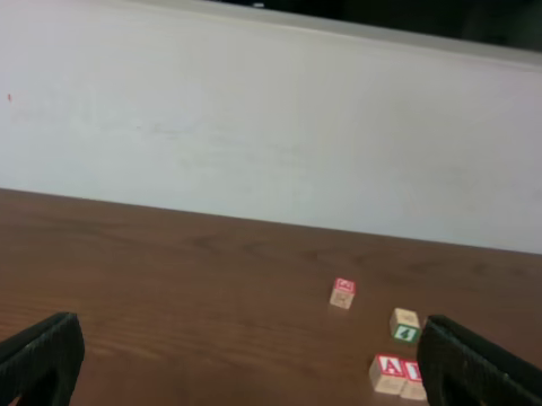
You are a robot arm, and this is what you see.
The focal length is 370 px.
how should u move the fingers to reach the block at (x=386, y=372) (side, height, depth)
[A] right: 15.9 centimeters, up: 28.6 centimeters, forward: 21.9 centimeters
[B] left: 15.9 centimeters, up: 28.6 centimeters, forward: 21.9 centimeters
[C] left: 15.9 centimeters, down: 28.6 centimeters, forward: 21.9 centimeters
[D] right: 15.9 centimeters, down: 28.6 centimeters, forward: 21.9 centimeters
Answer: D
